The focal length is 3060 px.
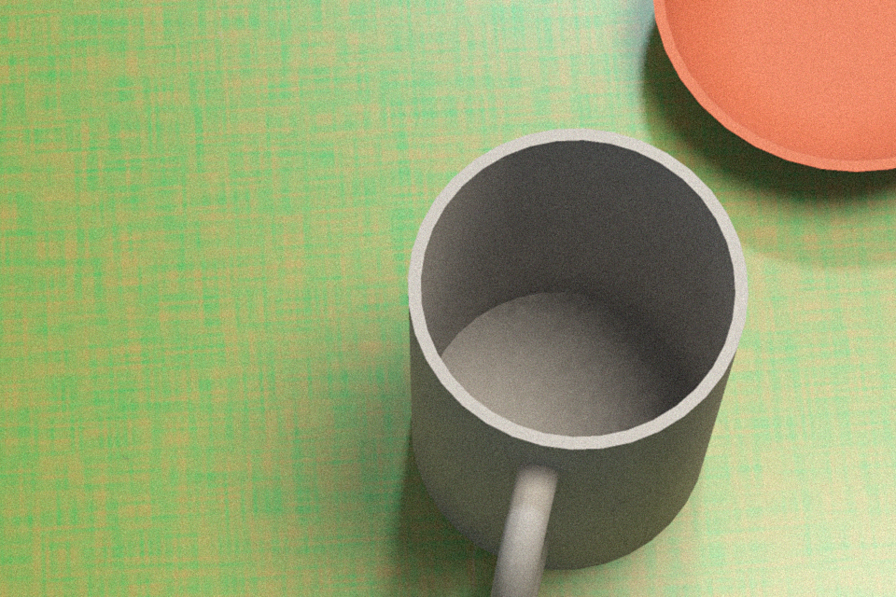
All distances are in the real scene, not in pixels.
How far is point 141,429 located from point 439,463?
94 millimetres

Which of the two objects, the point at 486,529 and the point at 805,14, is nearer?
the point at 486,529

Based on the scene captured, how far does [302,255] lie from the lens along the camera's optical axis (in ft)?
2.768

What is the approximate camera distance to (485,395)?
826 mm

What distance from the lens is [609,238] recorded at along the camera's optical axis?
31.12 inches

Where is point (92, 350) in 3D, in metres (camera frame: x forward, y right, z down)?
(0.834, -0.097, 0.014)

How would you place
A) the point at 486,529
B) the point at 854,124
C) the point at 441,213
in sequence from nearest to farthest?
the point at 441,213 → the point at 486,529 → the point at 854,124

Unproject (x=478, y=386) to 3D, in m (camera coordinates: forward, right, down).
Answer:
(0.827, 0.008, 0.024)

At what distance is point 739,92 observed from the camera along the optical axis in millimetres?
851

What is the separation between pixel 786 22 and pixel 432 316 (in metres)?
0.151

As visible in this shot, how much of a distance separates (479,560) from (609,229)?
3.89 inches

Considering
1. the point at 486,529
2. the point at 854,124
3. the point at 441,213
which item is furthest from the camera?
the point at 854,124

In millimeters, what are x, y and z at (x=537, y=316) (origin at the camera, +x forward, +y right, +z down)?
(834, 24, 5)

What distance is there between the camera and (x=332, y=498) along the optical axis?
2.694ft

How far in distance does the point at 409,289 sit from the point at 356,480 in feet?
0.382

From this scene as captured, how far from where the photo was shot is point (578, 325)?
0.833 metres

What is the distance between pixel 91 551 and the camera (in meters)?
0.816

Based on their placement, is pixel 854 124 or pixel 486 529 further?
pixel 854 124

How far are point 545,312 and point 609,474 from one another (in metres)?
0.112

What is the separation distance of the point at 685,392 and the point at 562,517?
3.09 inches

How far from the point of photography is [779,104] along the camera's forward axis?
2.801 feet

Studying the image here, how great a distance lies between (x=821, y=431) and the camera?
2.716 feet
